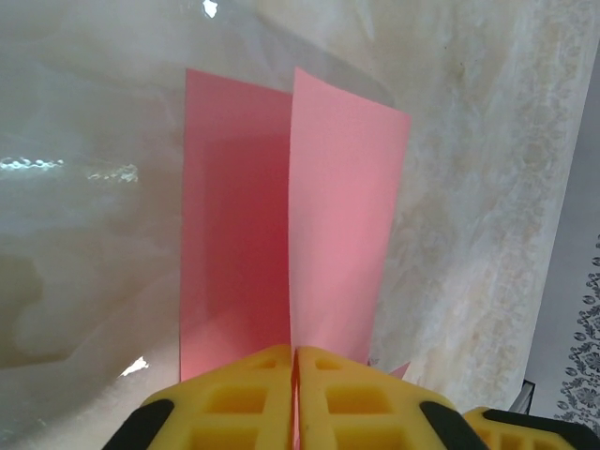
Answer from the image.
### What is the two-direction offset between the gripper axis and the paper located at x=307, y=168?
0.1 inches right and 1.4 inches up

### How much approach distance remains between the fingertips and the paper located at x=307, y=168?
about 1.9 inches

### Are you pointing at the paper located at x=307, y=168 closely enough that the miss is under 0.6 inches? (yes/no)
no

